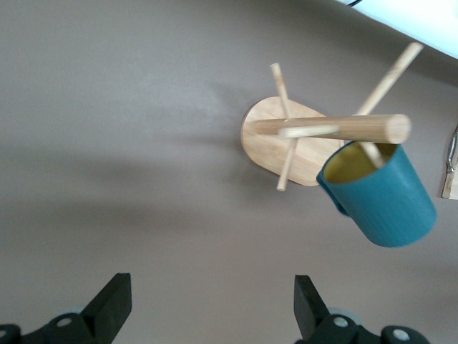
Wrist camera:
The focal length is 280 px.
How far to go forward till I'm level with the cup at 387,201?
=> The cup at 387,201: 9.0 cm.
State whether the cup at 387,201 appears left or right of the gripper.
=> Right, no doubt.
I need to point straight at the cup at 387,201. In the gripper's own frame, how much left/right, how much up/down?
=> Shift 15.2 cm to the right and 3.1 cm up.
